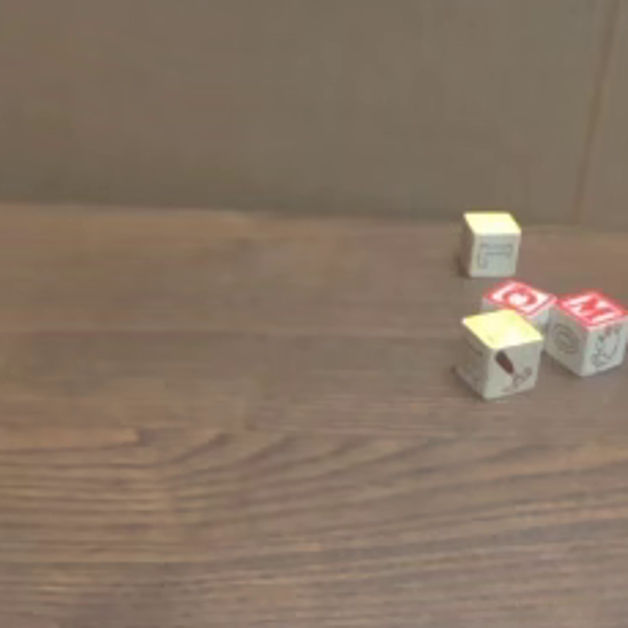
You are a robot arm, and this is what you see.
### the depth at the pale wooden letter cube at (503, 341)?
42.5cm

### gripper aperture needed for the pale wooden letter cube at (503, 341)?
3.7cm

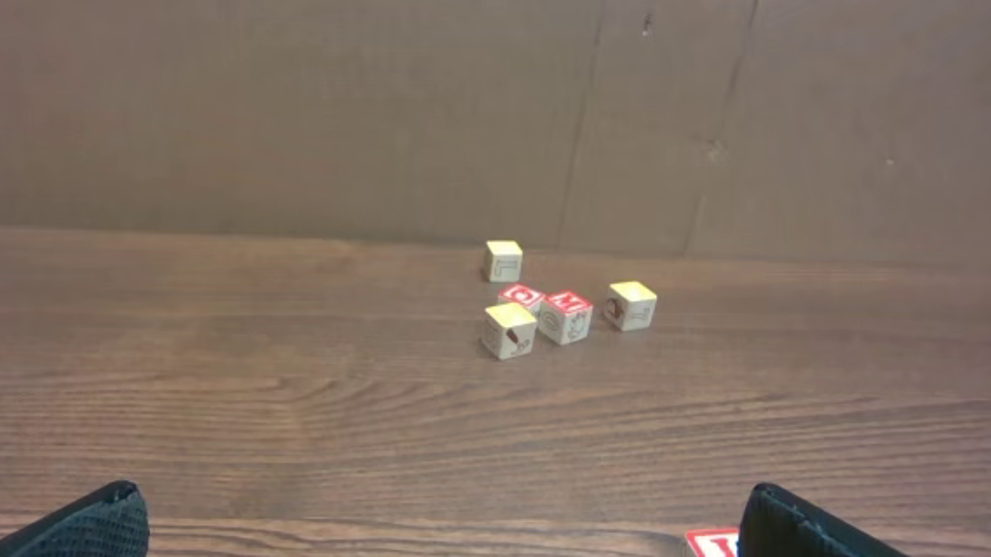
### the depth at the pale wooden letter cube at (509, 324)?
42.5cm

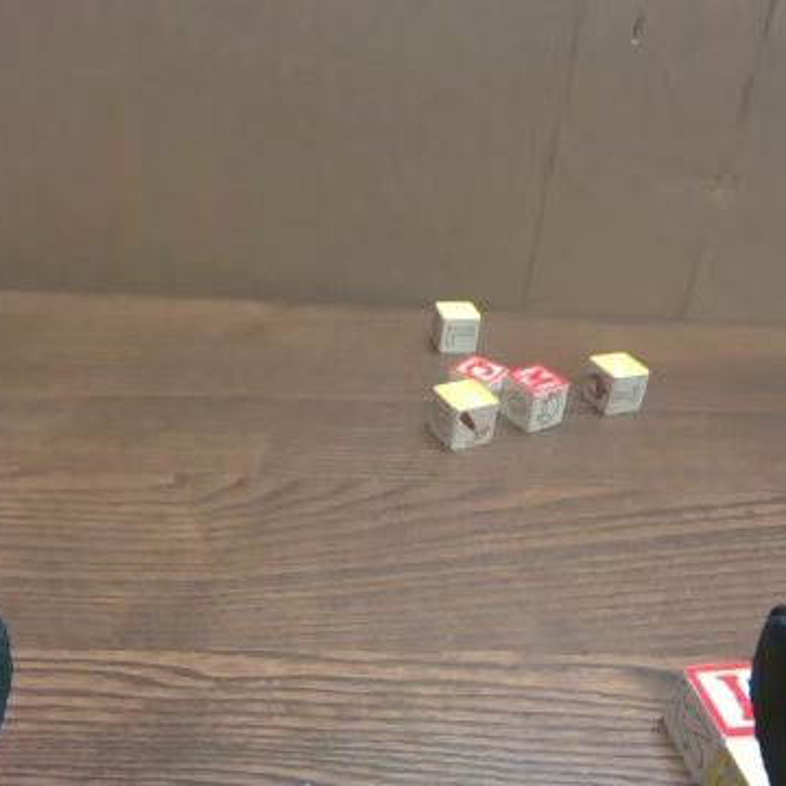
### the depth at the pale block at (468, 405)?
42.5cm

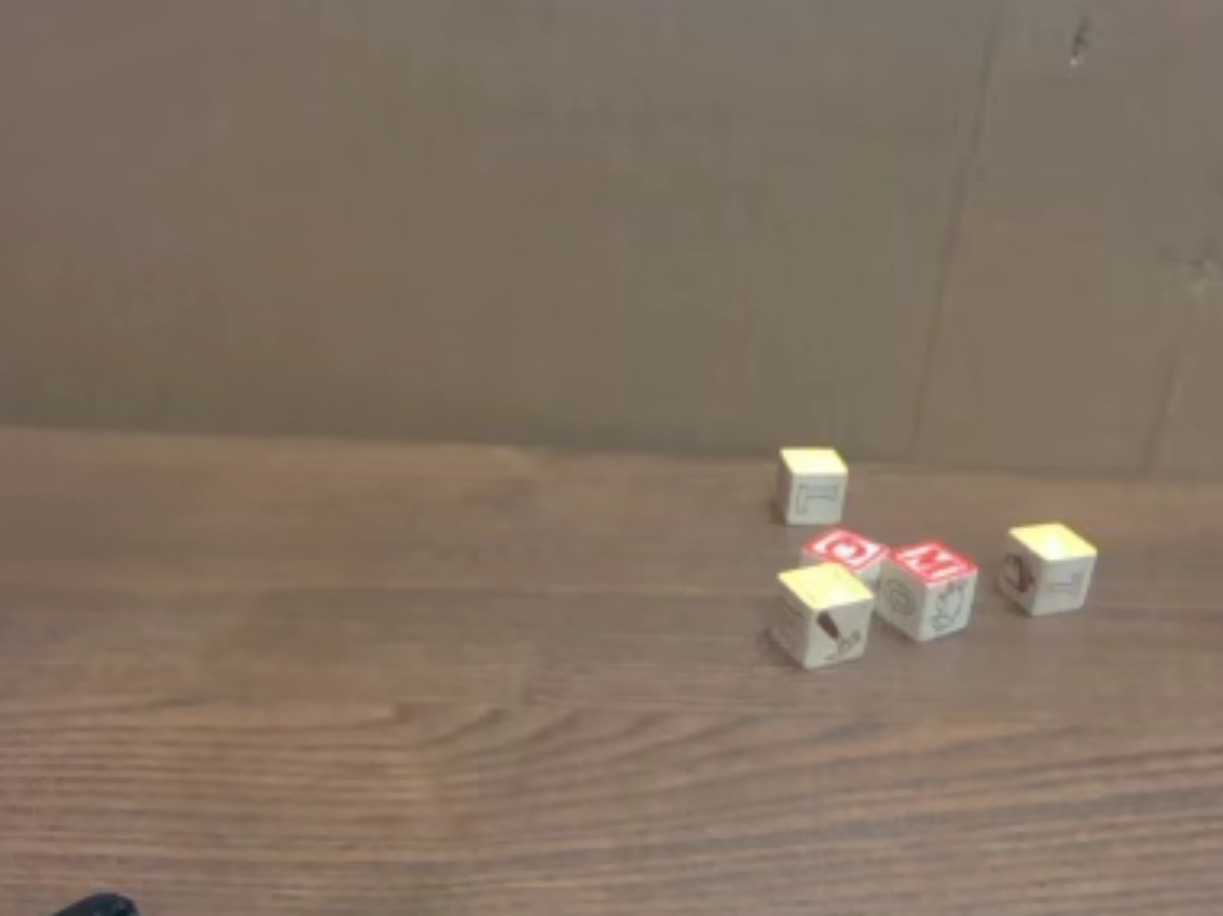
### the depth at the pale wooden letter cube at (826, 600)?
42.5cm

